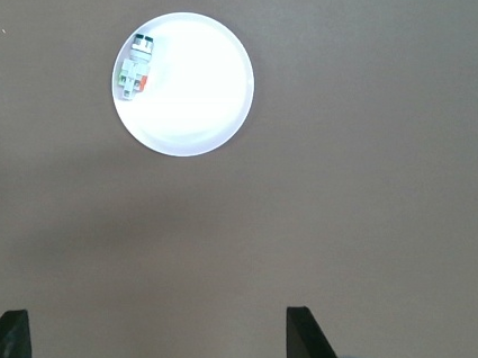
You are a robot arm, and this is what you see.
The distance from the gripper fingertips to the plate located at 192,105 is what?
44.0 centimetres
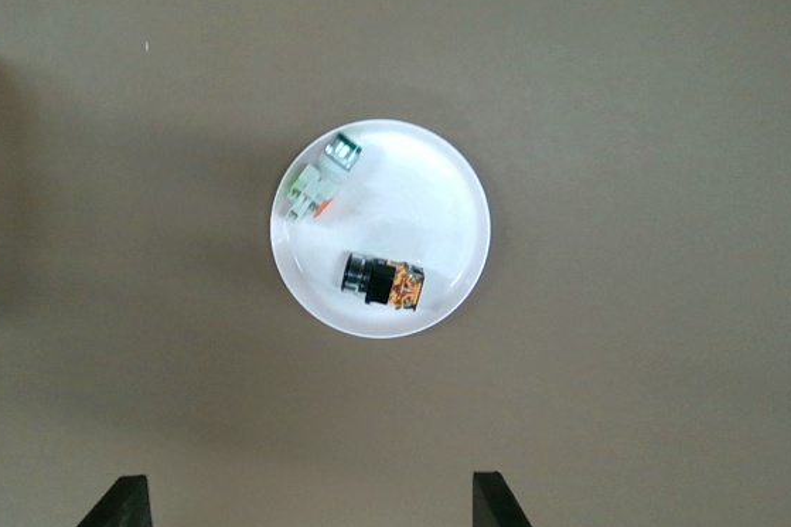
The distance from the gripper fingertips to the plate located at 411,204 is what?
33.5 centimetres
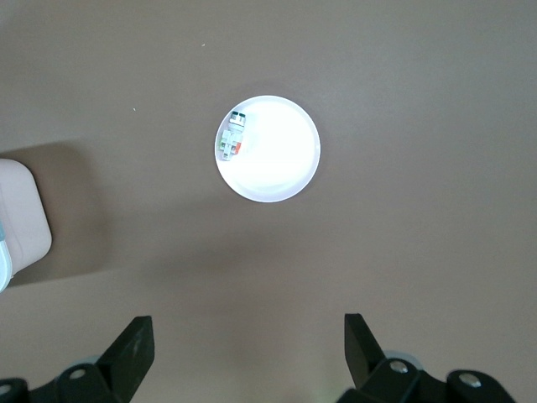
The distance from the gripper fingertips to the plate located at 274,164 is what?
44.1 centimetres
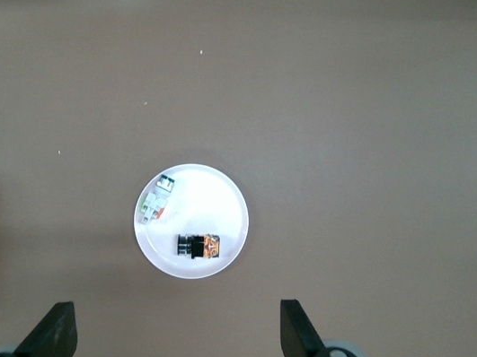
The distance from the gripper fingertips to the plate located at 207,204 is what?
41.4 centimetres
